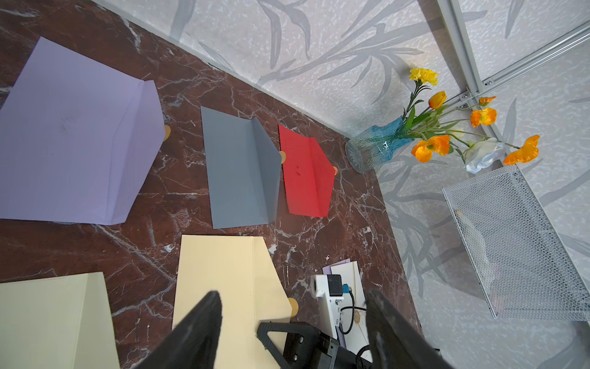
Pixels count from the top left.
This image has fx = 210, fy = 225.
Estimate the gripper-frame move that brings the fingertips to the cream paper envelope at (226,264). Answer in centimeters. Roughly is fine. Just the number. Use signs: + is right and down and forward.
[-10, 16, 17]
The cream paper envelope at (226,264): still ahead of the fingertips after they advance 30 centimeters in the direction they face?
No
